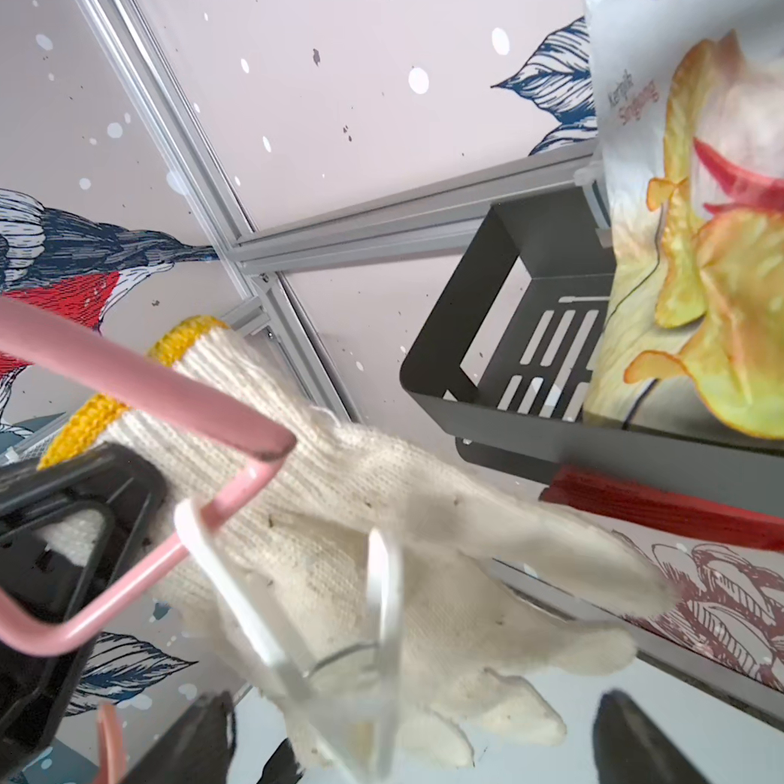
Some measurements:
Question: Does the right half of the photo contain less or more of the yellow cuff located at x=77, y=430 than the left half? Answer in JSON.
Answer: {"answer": "less"}

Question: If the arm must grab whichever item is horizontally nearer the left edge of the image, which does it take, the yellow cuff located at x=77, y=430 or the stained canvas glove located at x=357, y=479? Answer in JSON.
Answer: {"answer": "the yellow cuff"}

